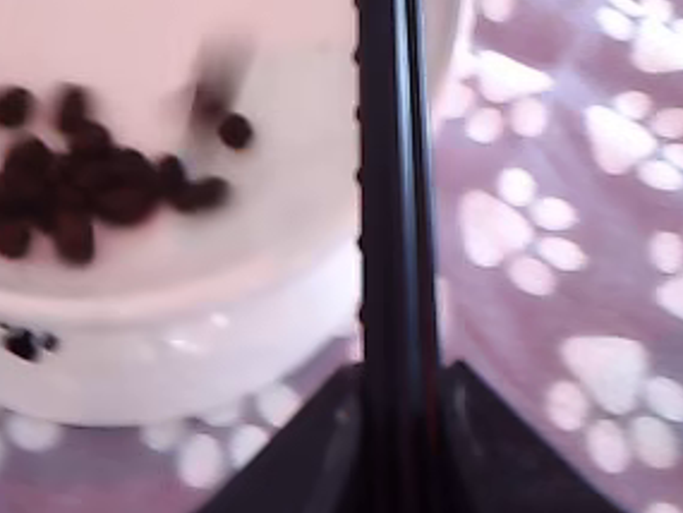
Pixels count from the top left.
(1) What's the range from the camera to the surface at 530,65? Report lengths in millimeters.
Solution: 286
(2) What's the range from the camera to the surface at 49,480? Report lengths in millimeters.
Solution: 220
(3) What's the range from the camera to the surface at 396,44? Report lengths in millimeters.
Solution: 137
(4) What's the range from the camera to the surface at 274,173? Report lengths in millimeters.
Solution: 212
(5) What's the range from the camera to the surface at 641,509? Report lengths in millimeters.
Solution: 230
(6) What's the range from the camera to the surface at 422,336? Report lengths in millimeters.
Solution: 120
